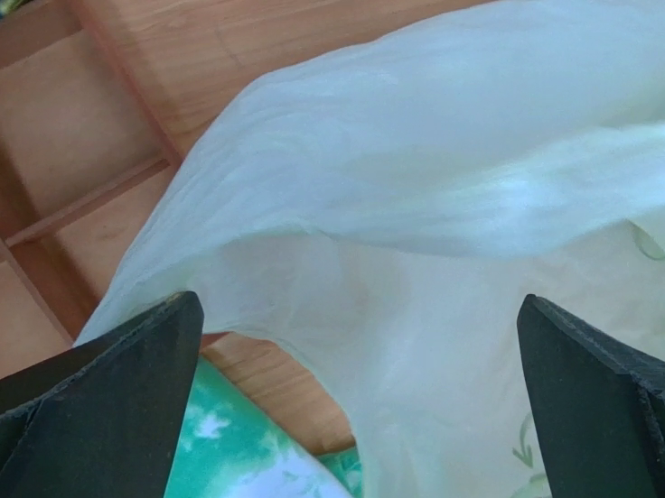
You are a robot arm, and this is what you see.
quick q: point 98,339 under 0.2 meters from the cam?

yes

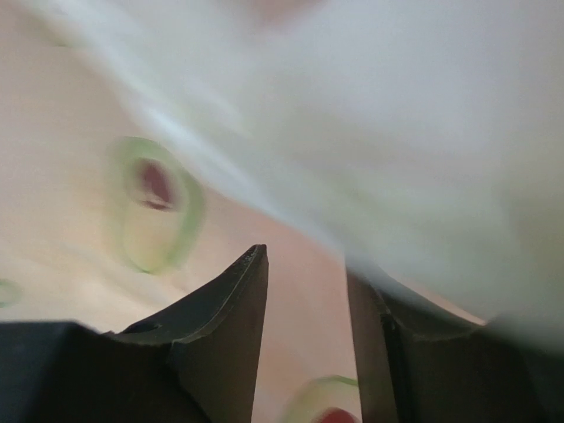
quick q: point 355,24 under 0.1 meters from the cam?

no

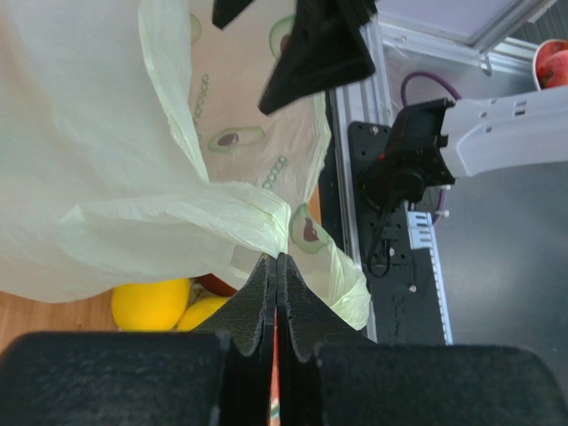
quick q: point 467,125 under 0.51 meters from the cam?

yes

